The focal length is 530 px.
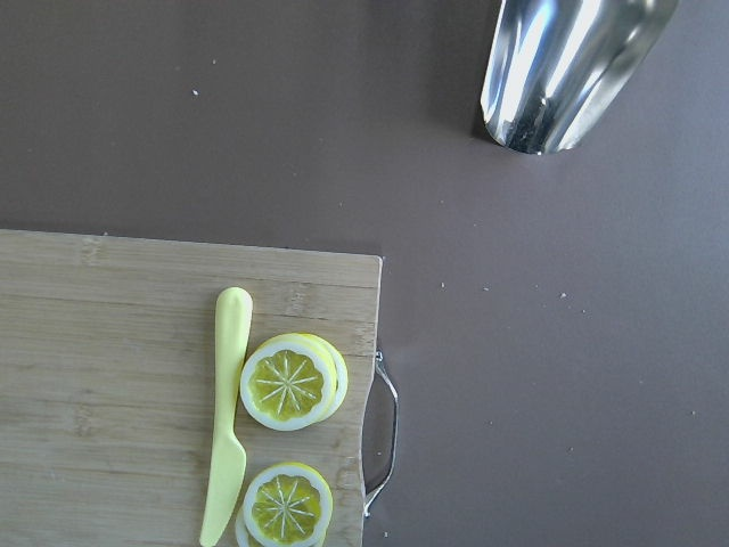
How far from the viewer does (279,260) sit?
13.30 inches

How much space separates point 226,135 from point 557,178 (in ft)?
0.726

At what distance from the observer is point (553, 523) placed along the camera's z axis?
14.42 inches

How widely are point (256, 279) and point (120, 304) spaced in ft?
0.295

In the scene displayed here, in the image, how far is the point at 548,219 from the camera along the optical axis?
1.152ft

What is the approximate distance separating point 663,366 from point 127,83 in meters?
0.406

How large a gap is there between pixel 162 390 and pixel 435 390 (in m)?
0.181

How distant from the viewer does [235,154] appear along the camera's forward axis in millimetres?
349

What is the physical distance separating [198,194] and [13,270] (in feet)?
0.417

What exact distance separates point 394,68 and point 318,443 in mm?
251

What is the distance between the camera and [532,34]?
315 mm

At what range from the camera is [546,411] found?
1.183 feet

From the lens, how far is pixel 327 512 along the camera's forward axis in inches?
13.45

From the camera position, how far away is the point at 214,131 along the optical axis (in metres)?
0.348

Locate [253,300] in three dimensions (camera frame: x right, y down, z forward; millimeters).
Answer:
(-72, 18, 339)

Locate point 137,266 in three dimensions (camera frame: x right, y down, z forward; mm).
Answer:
(-147, -4, 338)

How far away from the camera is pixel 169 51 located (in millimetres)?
345

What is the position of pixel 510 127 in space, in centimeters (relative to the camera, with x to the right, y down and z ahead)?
(9.2, -9.2, 33.4)
